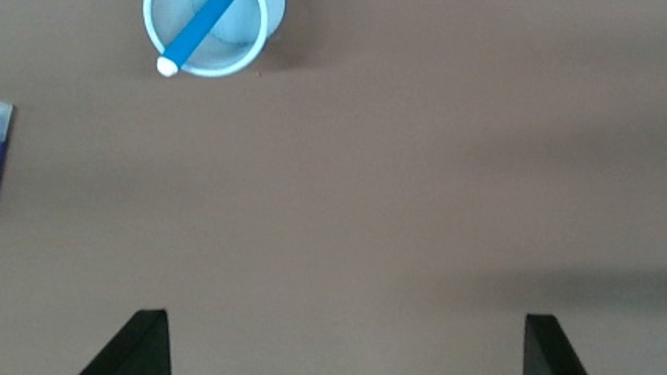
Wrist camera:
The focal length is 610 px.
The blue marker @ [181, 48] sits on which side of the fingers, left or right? Left.
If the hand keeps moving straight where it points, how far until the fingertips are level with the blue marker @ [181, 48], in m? About 0.281 m.
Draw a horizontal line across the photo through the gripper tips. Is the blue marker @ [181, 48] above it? Yes.
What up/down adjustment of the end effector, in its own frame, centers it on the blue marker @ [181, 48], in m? Up 0.069 m.
